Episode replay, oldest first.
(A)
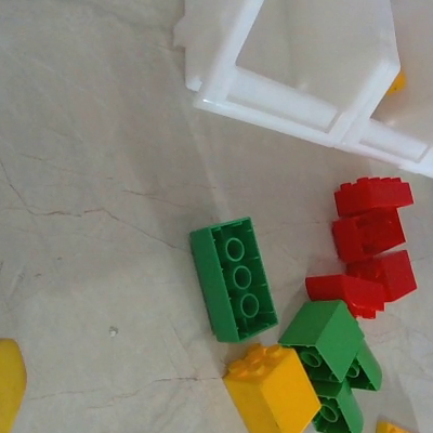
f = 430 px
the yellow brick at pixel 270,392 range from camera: 8.6 in.
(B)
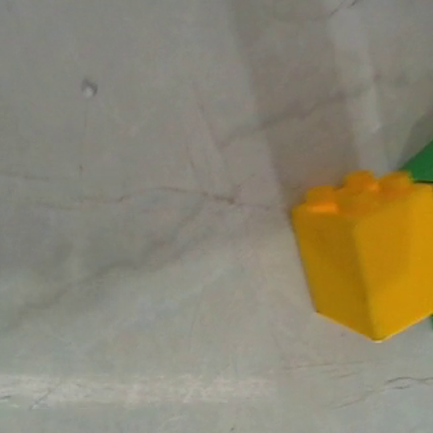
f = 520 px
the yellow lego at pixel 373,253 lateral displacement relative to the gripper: Right by 2.0 in.
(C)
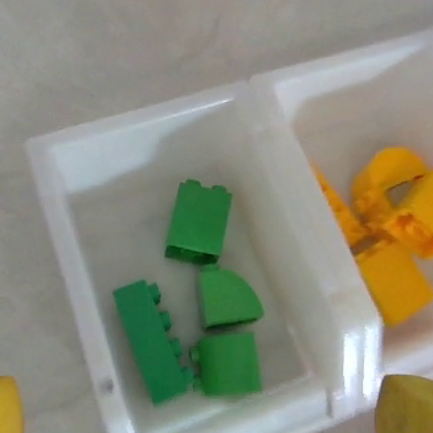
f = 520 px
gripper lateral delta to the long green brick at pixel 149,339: Left by 0.9 in.
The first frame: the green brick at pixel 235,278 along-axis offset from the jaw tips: 5.2 in.
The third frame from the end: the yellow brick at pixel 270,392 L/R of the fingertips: Right.
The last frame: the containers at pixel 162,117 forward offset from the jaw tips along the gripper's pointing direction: 7.6 in.
